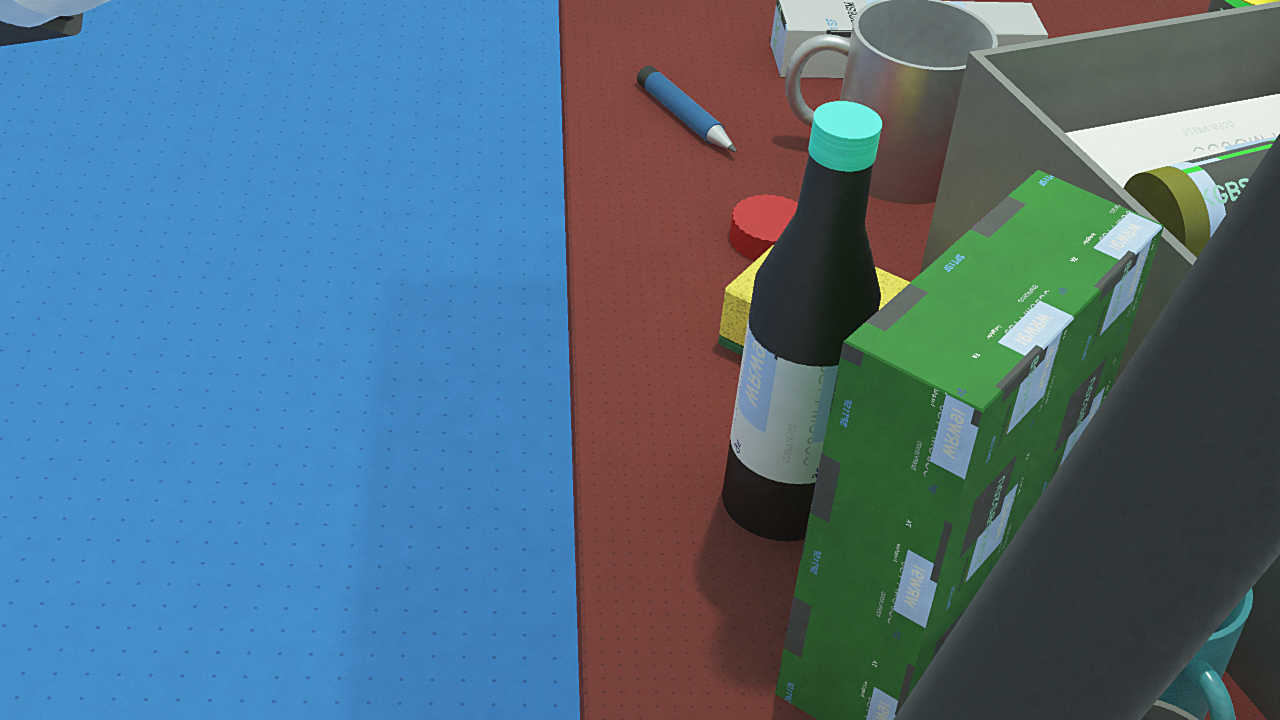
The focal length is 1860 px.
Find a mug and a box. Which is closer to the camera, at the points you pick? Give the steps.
Mug: pixel (902, 86), depth ≈ 113.0 cm
Box: pixel (954, 436), depth ≈ 71.6 cm
Comparison: 71.6 < 113.0
Answer: box
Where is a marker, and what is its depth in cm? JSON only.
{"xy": [684, 107], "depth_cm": 122.3}
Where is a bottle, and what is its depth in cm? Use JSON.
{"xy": [803, 328], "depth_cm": 85.3}
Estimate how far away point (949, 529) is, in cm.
74.2
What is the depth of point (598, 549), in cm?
92.4
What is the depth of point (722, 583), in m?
0.913
